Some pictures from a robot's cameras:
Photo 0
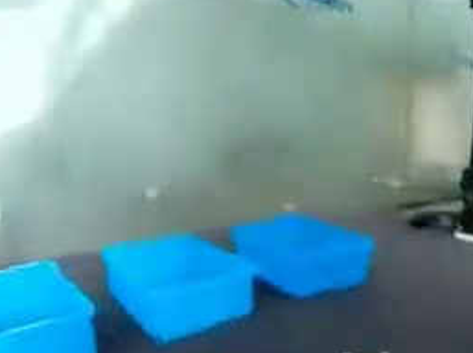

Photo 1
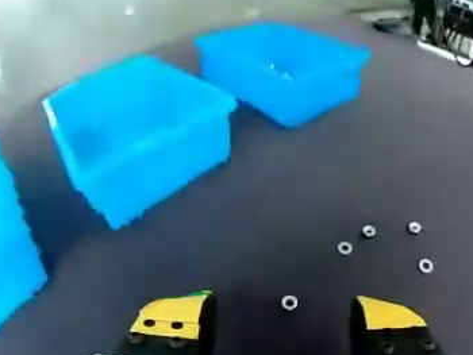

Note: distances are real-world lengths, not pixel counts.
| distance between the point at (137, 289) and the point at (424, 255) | 17cm |
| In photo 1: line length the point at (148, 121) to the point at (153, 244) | 14cm |
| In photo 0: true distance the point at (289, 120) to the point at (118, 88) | 38cm |
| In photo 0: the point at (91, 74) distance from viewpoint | 60cm |
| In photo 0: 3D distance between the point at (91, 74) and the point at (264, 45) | 36cm |
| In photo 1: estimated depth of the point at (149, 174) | 18cm |
